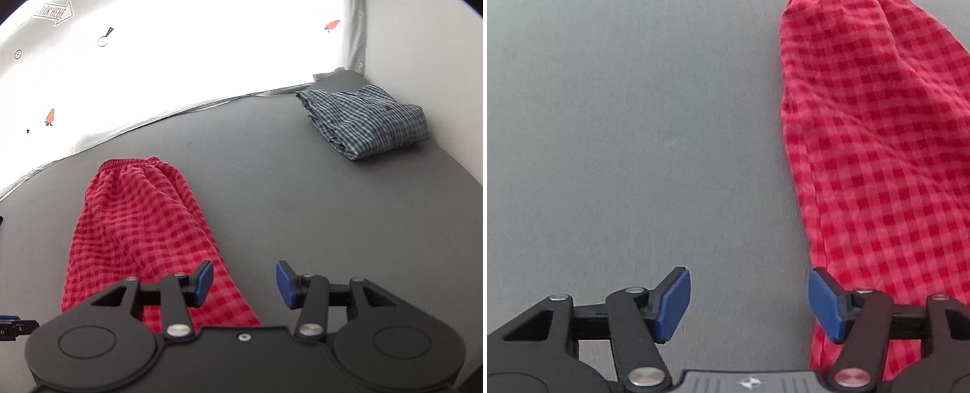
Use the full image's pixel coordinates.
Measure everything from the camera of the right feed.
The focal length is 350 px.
Prompt: Depth of the long red checked cloth seen at (904, 152) from the viewer?
Response: That's 22.4cm.

Prompt: If I'm looking through this camera, how far away is pixel (584, 252)?
Response: The camera is 20.3cm from pixel (584, 252).

Prompt: which one is more distant pixel (630, 4) or pixel (857, 59)
Response: That would be pixel (630, 4).

